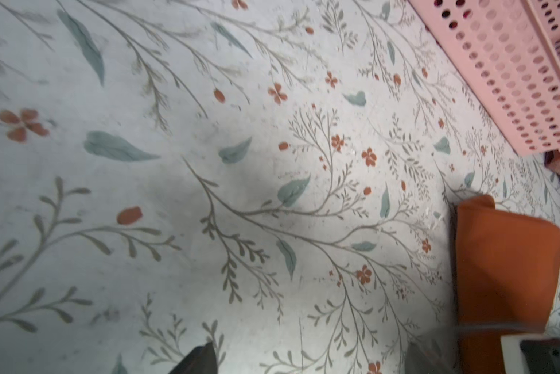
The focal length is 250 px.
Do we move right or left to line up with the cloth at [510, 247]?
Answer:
Right!
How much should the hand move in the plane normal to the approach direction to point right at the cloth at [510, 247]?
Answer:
Right 19.6 centimeters, down 4.1 centimeters.
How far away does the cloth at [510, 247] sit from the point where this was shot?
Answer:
Approximately 23.6 centimeters.
